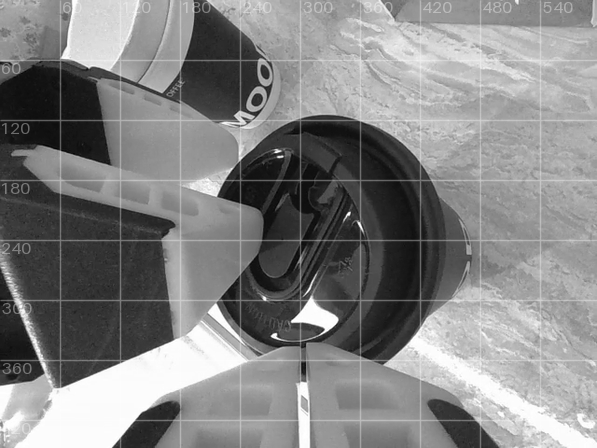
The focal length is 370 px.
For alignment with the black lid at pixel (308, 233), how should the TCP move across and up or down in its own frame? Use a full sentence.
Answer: Move 0.1 inches right and 0.8 inches up to align with the black lid at pixel (308, 233).
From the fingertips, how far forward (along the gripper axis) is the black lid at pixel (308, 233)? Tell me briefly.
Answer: 1.3 inches.
